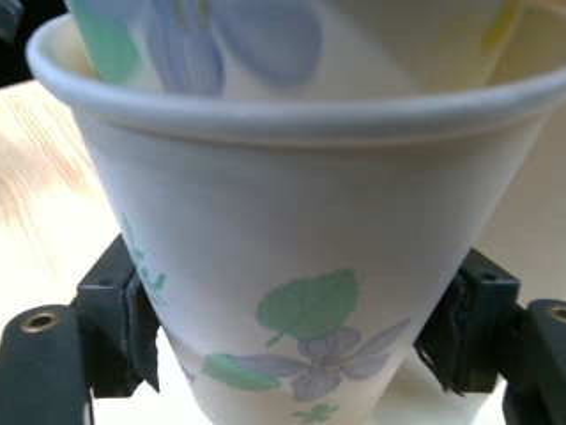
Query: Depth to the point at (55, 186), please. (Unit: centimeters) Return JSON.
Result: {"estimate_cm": 23.4}
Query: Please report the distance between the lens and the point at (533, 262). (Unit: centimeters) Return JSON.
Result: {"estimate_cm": 8.3}
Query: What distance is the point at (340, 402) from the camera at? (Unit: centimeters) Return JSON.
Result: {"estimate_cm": 7.3}
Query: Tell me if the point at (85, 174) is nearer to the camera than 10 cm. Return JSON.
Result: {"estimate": false}
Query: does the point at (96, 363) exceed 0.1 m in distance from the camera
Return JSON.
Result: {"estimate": false}
